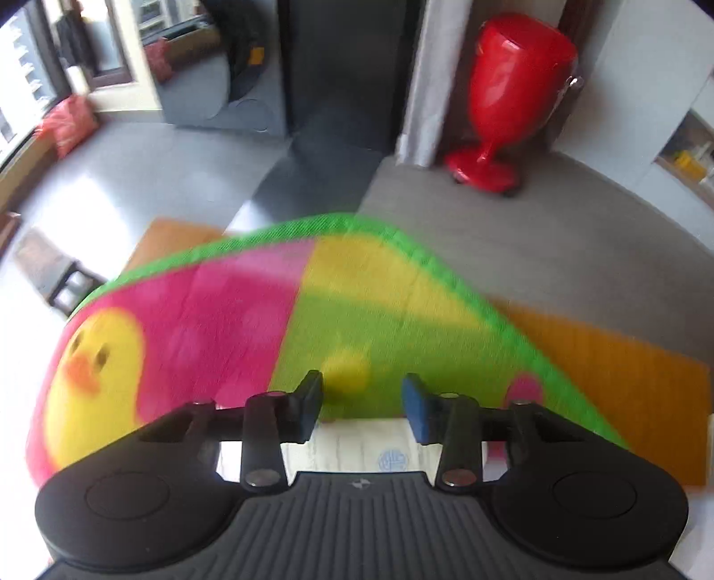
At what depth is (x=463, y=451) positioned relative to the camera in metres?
0.065

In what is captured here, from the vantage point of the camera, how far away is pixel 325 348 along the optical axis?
0.547 feet

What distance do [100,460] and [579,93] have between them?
1.450 m

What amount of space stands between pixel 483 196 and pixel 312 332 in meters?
0.973

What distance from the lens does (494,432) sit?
8.2cm

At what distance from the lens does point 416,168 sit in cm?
100.4

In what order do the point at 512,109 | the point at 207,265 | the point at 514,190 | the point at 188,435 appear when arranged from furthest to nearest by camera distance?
the point at 514,190
the point at 512,109
the point at 207,265
the point at 188,435

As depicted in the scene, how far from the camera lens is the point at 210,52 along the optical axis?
2.153 feet

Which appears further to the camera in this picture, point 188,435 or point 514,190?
point 514,190

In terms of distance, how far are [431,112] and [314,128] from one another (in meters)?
0.392

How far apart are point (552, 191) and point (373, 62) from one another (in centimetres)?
77.6

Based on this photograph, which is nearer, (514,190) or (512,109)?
(512,109)

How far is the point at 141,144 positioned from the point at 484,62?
1269 mm

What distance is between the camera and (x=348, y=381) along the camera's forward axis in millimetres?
161

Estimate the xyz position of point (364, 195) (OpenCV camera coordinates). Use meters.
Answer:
(0.002, -0.304, 0.930)

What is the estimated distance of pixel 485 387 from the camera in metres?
0.163

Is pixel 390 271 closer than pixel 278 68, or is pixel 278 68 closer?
pixel 390 271

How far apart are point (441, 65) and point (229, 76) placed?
55.2cm

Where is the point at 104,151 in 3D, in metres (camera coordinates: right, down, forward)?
(-1.134, -0.652, 1.014)

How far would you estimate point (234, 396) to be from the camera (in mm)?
152

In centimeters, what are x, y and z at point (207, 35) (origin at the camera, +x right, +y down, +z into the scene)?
(-42.6, -72.1, 61.2)

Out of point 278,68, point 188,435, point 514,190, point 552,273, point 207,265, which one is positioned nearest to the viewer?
point 188,435

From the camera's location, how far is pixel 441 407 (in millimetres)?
92
